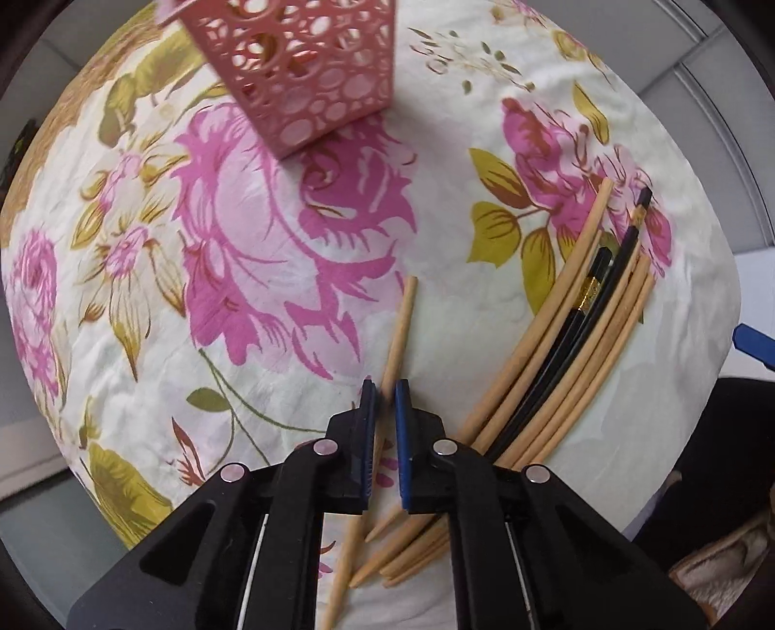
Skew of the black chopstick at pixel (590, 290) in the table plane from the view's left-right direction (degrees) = 55 degrees
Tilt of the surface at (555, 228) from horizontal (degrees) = 0 degrees
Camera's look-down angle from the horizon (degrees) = 88 degrees
